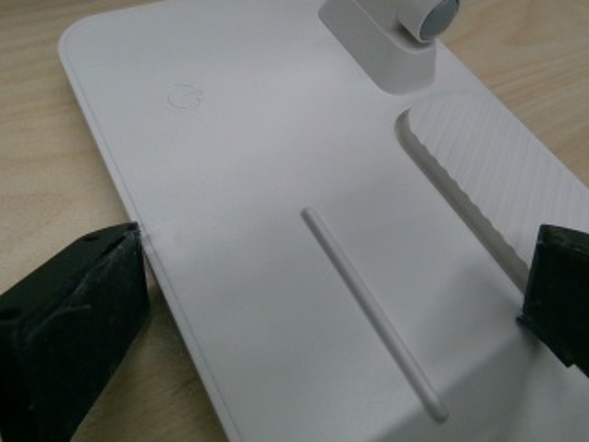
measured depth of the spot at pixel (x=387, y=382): 82 mm
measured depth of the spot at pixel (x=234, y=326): 85 mm
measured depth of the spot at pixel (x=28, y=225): 102 mm
